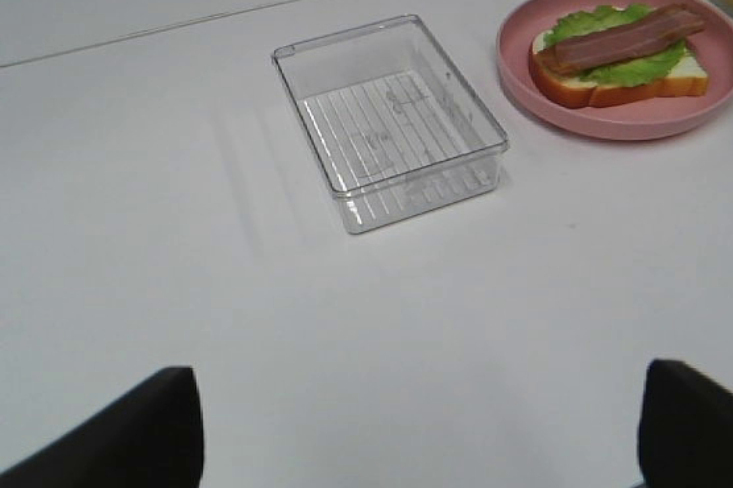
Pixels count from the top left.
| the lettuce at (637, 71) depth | 0.54 metres |
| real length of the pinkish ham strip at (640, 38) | 0.15 metres |
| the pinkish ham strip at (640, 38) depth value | 0.56 metres |
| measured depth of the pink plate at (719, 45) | 0.57 metres |
